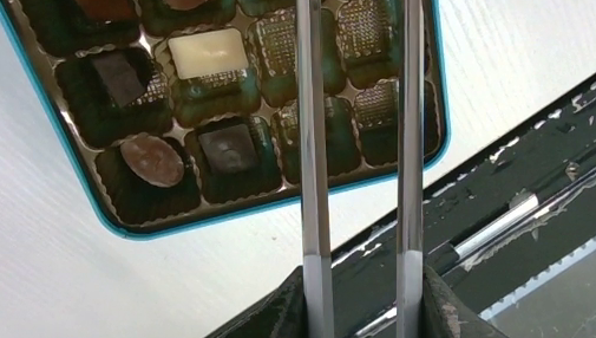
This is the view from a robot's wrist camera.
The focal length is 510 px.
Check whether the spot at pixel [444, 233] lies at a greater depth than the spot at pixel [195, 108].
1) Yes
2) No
1
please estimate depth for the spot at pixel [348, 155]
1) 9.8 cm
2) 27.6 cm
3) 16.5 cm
2
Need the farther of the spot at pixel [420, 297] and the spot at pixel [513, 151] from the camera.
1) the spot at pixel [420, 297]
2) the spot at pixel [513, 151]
2
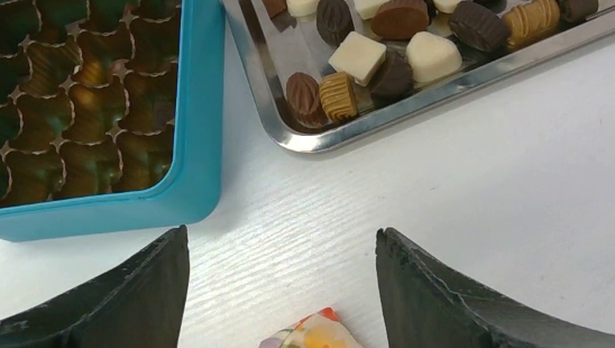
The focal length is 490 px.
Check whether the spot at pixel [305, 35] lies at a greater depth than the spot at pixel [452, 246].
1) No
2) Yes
2
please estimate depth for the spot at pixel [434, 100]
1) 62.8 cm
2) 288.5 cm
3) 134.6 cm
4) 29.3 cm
4
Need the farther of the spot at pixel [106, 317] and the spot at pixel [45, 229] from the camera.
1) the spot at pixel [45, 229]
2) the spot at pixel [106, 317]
1
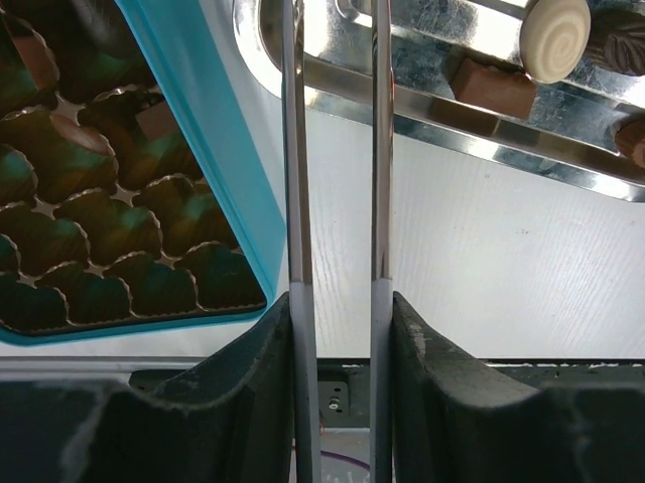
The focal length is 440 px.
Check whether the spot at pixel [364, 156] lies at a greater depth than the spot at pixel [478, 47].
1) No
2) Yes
2
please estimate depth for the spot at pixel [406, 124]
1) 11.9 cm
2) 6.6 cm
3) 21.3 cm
3
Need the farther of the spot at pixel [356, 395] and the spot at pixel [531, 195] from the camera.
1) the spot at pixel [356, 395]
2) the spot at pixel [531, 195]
1
